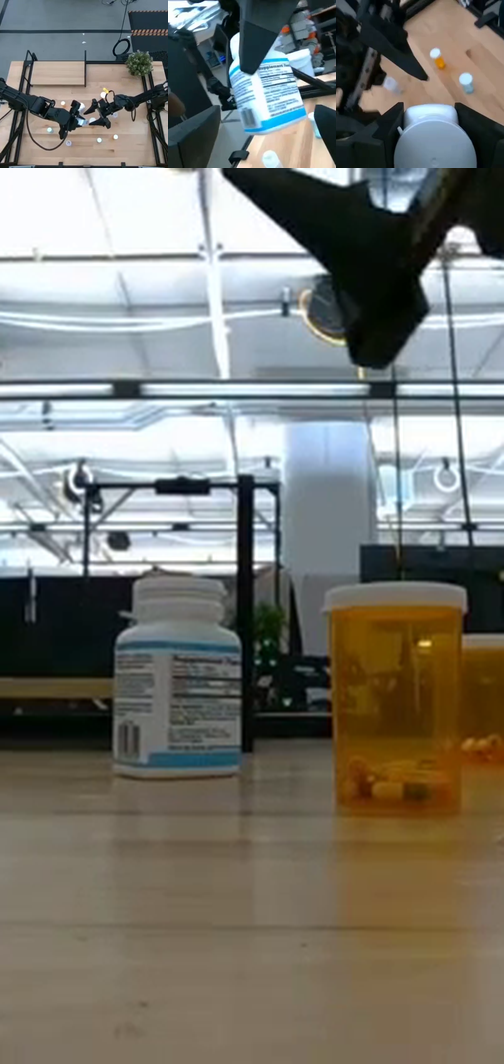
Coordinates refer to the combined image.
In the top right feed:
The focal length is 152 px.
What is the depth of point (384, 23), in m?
0.150
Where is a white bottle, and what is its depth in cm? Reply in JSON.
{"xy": [432, 136], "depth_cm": 6.9}
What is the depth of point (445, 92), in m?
0.380
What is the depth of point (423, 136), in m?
0.070
